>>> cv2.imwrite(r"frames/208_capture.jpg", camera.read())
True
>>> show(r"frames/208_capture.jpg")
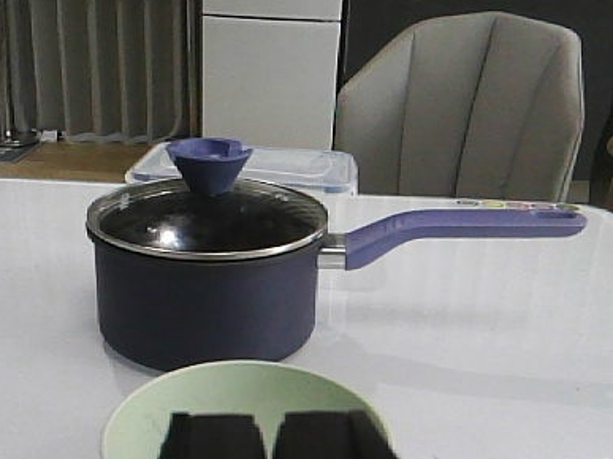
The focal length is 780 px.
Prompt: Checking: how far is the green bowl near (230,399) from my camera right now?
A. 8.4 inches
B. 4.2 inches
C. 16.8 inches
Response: C

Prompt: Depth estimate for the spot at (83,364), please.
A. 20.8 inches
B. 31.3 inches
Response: A

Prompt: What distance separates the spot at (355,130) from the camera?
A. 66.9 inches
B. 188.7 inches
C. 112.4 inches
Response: A

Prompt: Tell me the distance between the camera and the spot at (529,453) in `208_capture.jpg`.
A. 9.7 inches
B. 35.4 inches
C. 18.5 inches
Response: C

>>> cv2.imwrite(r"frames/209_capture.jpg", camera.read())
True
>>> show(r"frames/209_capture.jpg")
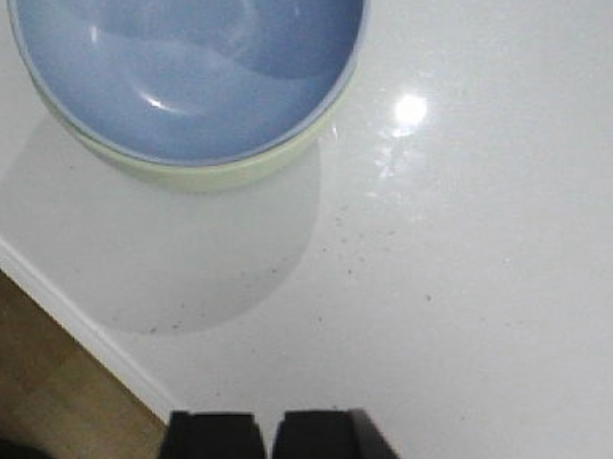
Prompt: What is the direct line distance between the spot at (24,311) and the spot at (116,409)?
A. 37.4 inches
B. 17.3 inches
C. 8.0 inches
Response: C

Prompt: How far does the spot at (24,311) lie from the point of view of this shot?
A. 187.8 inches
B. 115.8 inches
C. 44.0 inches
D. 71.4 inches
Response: C

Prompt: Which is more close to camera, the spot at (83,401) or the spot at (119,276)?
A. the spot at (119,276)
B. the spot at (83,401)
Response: A

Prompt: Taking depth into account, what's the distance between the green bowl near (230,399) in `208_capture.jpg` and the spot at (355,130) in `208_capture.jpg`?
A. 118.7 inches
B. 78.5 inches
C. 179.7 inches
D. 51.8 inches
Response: D

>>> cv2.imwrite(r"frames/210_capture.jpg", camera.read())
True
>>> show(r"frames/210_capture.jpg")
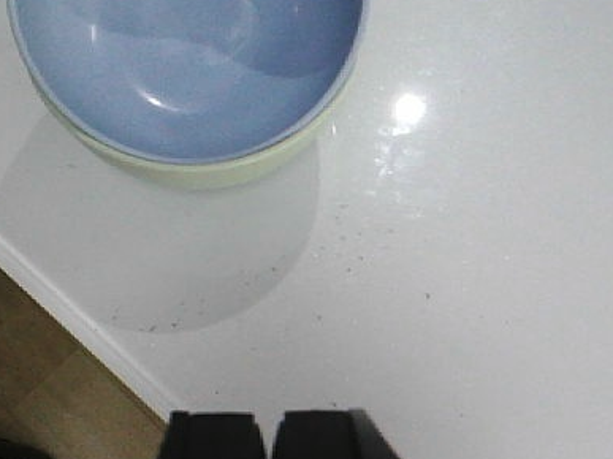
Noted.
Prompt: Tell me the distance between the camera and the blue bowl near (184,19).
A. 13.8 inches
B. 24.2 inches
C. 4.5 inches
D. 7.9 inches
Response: A

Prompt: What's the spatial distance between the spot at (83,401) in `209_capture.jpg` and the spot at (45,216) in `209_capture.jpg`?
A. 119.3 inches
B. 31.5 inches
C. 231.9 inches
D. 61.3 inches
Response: B

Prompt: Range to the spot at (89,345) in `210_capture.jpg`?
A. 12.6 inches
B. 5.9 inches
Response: A

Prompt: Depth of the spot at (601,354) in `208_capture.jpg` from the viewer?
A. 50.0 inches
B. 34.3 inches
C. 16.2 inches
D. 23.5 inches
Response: D

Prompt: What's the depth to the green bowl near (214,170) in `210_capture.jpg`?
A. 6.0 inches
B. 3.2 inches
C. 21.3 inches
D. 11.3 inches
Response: D

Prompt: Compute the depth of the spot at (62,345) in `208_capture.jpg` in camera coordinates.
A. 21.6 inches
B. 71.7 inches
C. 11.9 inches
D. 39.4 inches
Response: A

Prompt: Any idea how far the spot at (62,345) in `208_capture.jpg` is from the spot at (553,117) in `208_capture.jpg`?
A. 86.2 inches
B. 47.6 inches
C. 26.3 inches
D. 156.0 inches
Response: B

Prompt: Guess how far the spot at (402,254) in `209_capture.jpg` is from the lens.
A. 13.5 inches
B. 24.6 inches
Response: A

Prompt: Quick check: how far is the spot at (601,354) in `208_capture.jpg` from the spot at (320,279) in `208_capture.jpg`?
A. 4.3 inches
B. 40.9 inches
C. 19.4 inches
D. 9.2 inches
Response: D

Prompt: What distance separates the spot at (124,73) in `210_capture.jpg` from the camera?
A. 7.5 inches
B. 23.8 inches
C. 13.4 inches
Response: C

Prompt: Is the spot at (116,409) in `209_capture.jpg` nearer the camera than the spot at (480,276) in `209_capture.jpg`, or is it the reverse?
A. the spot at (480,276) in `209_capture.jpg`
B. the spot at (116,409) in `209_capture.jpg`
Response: A

